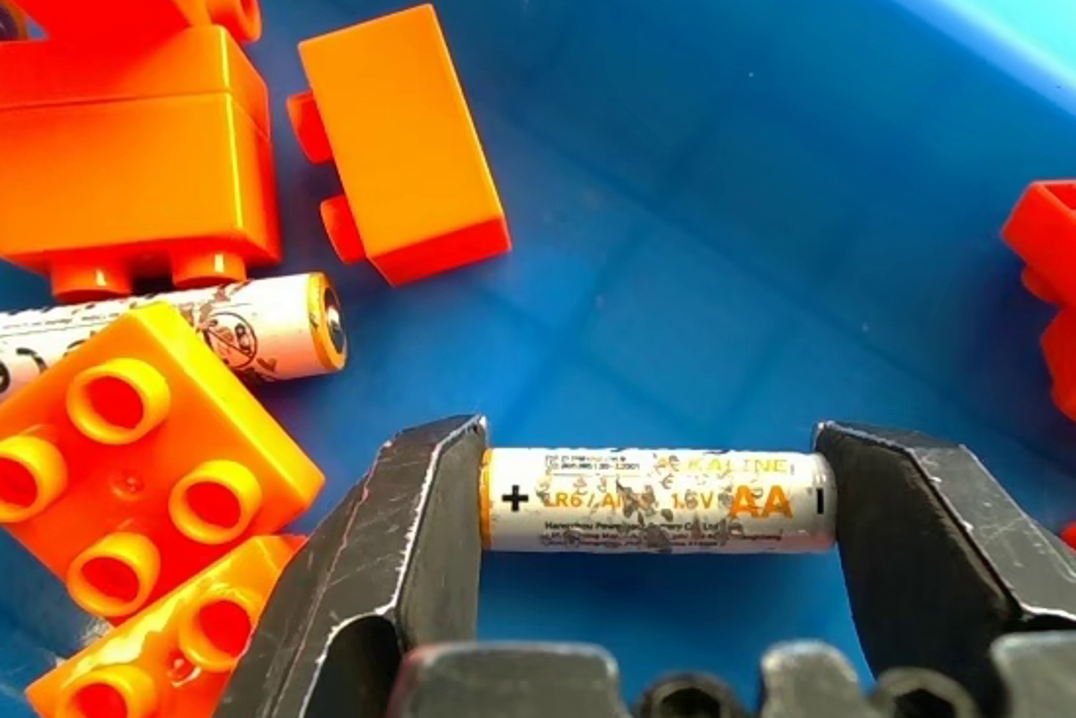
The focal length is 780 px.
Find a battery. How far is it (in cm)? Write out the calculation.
Position in the image: (662, 501)
Endpoints: (481, 498), (834, 504)
Apparent span = sqrt((834 - 481)^2 + (504 - 498)^2) = 353 px
Actual span: about 4.8 cm
Depth = focal length * actual span / apparent span = 780 * 4.8 / 353 = 10.6 cm
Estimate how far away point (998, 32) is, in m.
0.120
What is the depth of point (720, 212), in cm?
12.2
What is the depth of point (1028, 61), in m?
0.121
